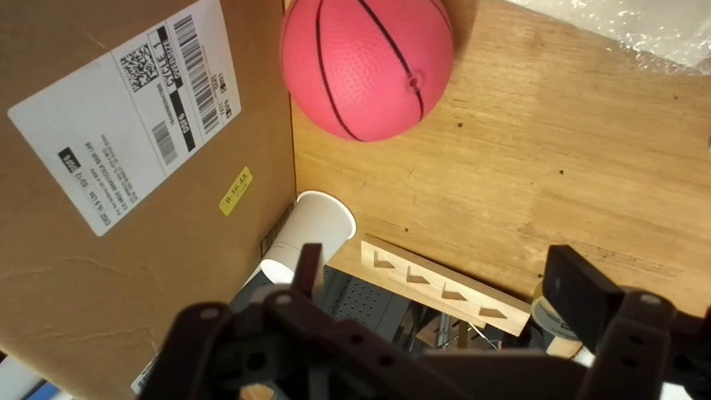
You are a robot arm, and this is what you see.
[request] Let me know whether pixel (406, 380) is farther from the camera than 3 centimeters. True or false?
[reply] true
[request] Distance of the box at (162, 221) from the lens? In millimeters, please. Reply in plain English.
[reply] From the lens, the box at (162, 221) is about 321 millimeters away.
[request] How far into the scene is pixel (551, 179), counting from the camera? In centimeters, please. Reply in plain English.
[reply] The z-distance from the camera to pixel (551, 179) is 35.9 centimeters.
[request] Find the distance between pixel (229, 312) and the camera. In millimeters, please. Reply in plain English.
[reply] The range from the camera to pixel (229, 312) is 109 millimeters.
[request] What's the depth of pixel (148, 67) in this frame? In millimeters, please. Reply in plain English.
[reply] From the viewpoint of this photo, pixel (148, 67) is 256 millimeters away.
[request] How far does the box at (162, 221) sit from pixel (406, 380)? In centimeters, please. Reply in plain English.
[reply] Measured point to point, pixel (406, 380) and the box at (162, 221) are 29.1 centimeters apart.
